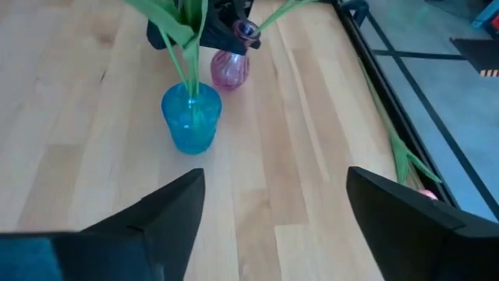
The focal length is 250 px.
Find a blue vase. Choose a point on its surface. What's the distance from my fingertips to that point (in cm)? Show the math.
Where the fingertips would meet: pixel (273, 183), depth ≈ 10.9 cm
Blue vase: pixel (191, 113), depth ≈ 28.5 cm
Forward = object depth - fingertip depth = 28.5 - 10.9 = 17.6 cm
Right of the fingertips ≈ -7.5 cm
Down from the fingertips ≈ -4.8 cm
Straight-line distance = √(forward² + right² + down²) = √(17.6² + (-7.5)² + (-4.8)²) = 19.7 cm
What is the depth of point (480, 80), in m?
2.070
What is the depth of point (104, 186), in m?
0.307
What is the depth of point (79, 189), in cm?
30.1
